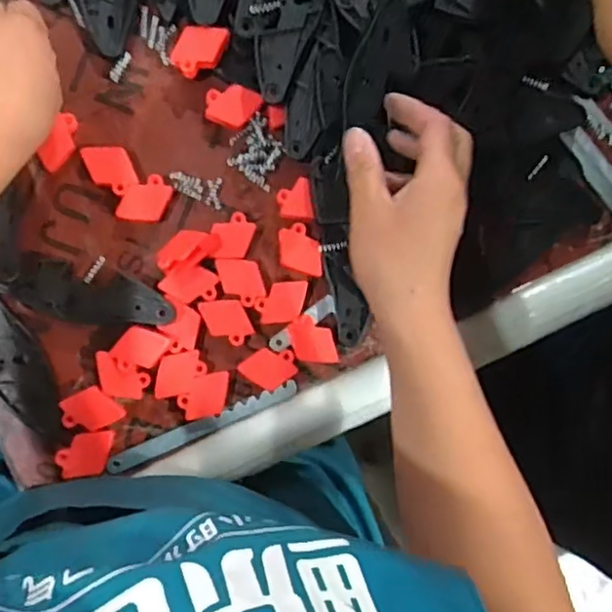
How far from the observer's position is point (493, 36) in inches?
18.84

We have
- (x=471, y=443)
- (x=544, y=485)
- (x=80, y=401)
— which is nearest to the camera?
(x=471, y=443)

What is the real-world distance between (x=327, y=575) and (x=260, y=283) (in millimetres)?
263

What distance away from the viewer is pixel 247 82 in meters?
0.473

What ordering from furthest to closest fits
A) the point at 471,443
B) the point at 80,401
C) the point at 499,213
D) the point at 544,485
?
1. the point at 544,485
2. the point at 499,213
3. the point at 80,401
4. the point at 471,443

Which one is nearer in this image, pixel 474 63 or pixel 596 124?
pixel 474 63

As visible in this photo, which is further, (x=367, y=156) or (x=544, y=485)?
(x=544, y=485)

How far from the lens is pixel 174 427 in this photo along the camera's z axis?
0.471 m

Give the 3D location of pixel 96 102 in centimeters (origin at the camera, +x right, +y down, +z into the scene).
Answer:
(-15.4, -14.9, 46.6)

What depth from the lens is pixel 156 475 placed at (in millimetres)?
463

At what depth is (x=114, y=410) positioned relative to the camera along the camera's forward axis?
17.99 inches

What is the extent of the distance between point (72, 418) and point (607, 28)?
416 millimetres

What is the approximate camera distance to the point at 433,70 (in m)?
0.466

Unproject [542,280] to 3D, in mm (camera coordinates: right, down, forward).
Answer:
(193, -21, 518)

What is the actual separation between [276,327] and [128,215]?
0.446ft

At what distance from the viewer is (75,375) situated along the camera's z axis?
1.517 feet

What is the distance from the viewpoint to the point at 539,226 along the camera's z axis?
517 millimetres

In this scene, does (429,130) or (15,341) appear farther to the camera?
(15,341)

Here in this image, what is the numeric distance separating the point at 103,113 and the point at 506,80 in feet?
0.986

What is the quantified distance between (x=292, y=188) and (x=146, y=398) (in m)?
0.190

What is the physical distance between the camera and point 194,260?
45.3 cm

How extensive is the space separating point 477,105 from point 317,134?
12.1 cm

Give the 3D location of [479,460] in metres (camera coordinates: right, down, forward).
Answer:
(0.098, 0.087, 0.356)
